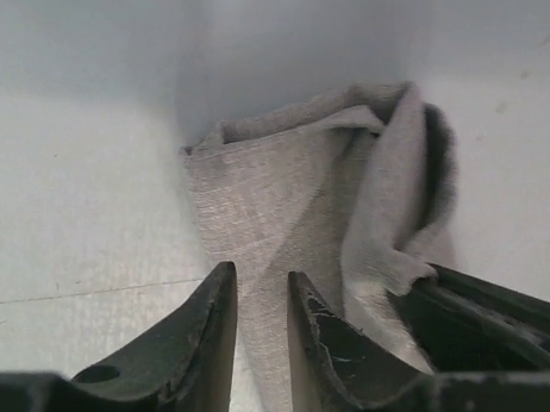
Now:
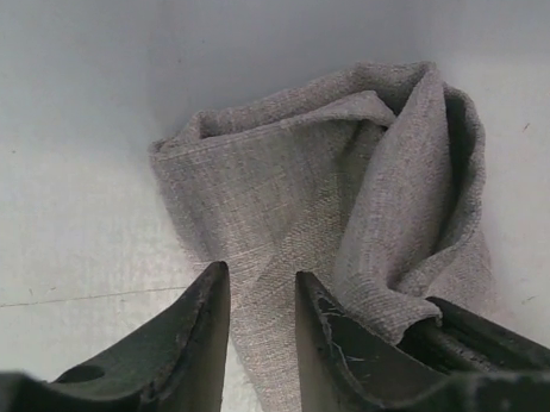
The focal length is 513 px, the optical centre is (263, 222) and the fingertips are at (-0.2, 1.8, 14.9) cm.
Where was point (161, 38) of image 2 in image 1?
[189, 59]
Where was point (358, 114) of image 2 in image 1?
[358, 123]
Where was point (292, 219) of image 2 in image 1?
[298, 213]
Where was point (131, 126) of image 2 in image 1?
[160, 134]
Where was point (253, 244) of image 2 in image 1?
[267, 234]
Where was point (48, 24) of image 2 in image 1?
[94, 45]
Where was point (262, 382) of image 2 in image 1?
[263, 365]
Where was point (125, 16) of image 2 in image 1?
[160, 40]
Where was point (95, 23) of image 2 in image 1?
[135, 45]
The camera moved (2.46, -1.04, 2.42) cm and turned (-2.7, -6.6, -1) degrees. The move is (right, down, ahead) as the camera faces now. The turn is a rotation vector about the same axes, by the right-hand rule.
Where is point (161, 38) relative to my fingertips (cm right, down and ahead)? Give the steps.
Same point in image 1: (189, 59)
Lens distortion: small
Without the rotation = (189, 59) rotated by (2.7, 6.6, 1) degrees = (251, 33)
Disparity in x = 251 − 161 = 90 px
Pixels from centre = 251 − 263 = -12 px
Depth = (focal length × move right − pixels from centre × move ahead) ÷ disparity = (513 × 2.46 − (-12) × 2.42) ÷ 90 = (1261.98 − (-29.04)) ÷ 90 = 1291.02 ÷ 90 = 14.3 cm
Right of the camera = (x − centre x) × depth ÷ focal length = (161 − 263) × 14.3 ÷ 513 = -2.8 cm
Down from the camera = (y − centre y) × depth ÷ focal length = (38 − 222) × 14.3 ÷ 513 = -5.1 cm
Offset = (right, down, depth) − fingertips = (-2.8, -5.1, 14.3) − (-0.2, 1.8, 14.9) = (-2.6, -6.9, -0.6) cm
Between the fingers? no
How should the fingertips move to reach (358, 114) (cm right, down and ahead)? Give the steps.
Same point in image 1: (358, 123)
Lens distortion: small
Without the rotation = (358, 123) rotated by (2.7, 6.6, 1) degrees = (424, 97)
Disparity in x = 424 − 358 = 66 px
Pixels from centre = 424 − 263 = 161 px
Depth = (focal length × move right − pixels from centre × move ahead) ÷ disparity = (513 × 2.46 − 161 × 2.42) ÷ 66 = (1261.98 − 389.62) ÷ 66 = 872.36 ÷ 66 = 13.2 cm
Right of the camera = (x − centre x) × depth ÷ focal length = (358 − 263) × 13.2 ÷ 513 = 2.4 cm
Down from the camera = (y − centre y) × depth ÷ focal length = (114 − 222) × 13.2 ÷ 513 = -2.8 cm
Offset = (right, down, depth) − fingertips = (2.4, -2.8, 13.2) − (-0.2, 1.8, 14.9) = (2.6, -4.6, -1.7) cm
Between the fingers? no
